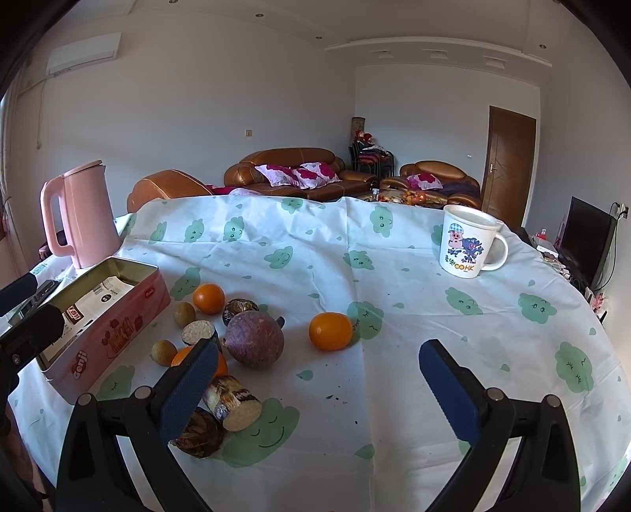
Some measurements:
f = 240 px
Give me the depth of the cloud-print tablecloth located at (394, 276). Answer in m. Answer: roughly 0.33 m
What's the z-distance of the spot at pixel (411, 146) from the camera? Answer in m. Answer: roughly 3.67 m
what depth is the cartoon mug located at (467, 240) at
Answer in m. Answer: roughly 0.30 m
I'm wondering how far the open pink tin located at (118, 323) is from the big purple fruit located at (254, 340). Answer in m. Answer: roughly 0.16 m
Need depth of the open pink tin located at (118, 323) from the camera. Answer in m. Answer: roughly 0.18 m
Between the spot at pixel (133, 142) and the big purple fruit located at (254, 340), which is at greater depth? Answer: the spot at pixel (133, 142)
